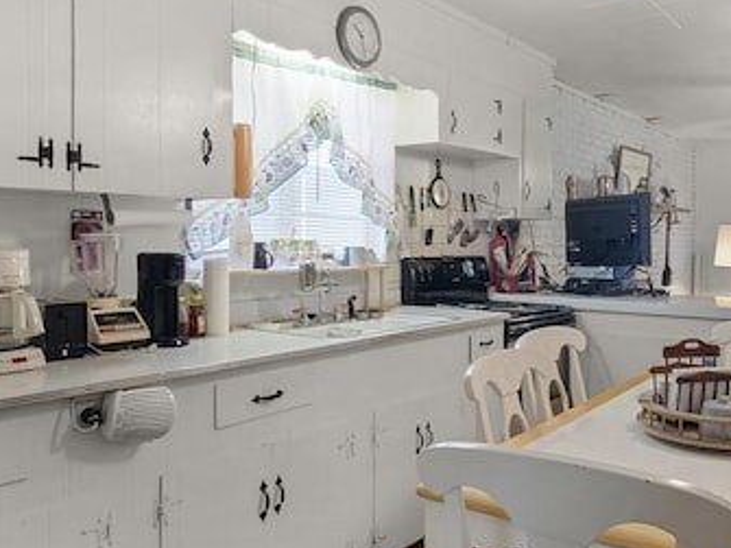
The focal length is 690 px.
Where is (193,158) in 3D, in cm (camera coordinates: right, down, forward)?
(-58, -40, 237)

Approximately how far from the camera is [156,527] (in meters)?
1.95

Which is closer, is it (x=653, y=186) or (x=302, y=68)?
(x=302, y=68)

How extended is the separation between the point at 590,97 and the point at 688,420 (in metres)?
4.52

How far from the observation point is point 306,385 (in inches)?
92.2

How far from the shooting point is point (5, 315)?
6.31ft

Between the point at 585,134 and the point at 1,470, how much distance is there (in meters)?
4.99

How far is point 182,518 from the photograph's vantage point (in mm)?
2011

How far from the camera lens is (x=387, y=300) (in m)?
3.55

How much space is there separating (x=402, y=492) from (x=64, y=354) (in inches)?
54.6

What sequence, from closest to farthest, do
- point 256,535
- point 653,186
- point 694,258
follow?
point 256,535, point 653,186, point 694,258

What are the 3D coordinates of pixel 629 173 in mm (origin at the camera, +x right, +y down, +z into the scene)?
(2493, -948, 6282)

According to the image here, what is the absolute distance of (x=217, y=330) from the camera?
8.49ft

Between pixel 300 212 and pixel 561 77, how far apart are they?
2.72 metres

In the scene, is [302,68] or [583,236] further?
[583,236]

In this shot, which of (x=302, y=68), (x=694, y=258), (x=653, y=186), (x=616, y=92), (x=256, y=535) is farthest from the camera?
(x=694, y=258)

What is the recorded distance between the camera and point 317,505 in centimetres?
241

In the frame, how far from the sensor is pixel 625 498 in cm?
89

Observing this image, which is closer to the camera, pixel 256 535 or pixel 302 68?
pixel 256 535

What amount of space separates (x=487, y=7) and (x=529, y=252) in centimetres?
172

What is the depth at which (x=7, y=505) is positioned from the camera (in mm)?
1664

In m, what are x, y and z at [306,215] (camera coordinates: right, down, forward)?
(-0.27, -0.28, 3.20)

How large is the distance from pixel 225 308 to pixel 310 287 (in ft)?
1.55
